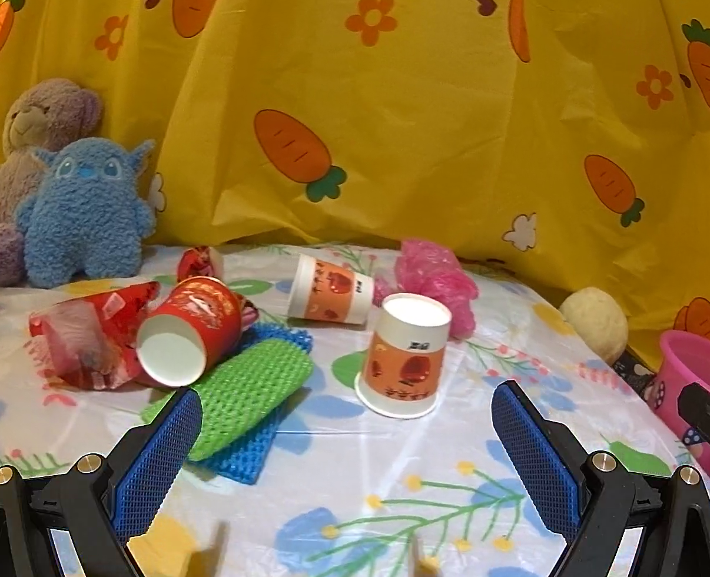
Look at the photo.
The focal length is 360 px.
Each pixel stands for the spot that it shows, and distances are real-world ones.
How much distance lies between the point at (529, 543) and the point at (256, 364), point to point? roughly 224 millimetres
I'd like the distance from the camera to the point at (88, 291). roughly 323 millimetres
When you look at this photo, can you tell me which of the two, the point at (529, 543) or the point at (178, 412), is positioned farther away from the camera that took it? the point at (529, 543)
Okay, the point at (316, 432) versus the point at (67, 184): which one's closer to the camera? the point at (316, 432)
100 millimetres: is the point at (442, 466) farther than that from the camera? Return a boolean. true
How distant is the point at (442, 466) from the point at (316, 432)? roughly 94 millimetres
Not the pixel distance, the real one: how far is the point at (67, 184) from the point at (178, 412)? roughly 407 millimetres
